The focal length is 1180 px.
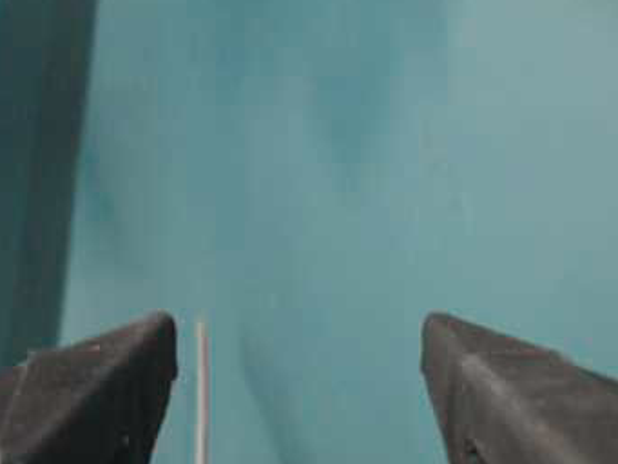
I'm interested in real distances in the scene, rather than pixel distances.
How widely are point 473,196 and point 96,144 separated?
11.0cm

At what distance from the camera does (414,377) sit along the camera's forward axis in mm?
294

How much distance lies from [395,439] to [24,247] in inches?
4.60

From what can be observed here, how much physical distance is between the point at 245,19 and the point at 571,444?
0.974ft

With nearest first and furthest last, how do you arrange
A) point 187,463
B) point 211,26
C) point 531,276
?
1. point 187,463
2. point 531,276
3. point 211,26

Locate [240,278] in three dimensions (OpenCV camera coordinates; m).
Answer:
(-0.018, 0.012, 0.315)

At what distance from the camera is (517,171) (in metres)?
0.33

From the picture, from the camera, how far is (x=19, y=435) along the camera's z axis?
0.09 meters

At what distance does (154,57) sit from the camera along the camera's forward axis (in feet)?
1.20

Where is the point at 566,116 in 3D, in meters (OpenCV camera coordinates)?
(0.074, -0.033, 0.341)

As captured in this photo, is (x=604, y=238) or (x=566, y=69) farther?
(x=566, y=69)

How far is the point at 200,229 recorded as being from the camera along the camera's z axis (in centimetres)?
32.5

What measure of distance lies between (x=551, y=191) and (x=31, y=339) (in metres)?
0.15

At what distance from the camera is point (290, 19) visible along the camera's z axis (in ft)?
1.22

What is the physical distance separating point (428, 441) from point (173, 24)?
0.16 meters

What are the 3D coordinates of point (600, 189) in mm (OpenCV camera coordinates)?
(80, -12, 325)

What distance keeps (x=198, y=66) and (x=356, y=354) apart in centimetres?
11.2

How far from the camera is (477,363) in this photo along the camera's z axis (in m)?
0.12

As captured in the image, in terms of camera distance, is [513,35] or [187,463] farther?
[513,35]

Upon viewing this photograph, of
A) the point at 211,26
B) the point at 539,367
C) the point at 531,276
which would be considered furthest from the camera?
the point at 211,26

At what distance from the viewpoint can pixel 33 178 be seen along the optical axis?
1.111 feet

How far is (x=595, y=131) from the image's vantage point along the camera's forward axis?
1.108ft

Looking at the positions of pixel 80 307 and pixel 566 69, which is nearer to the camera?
pixel 80 307
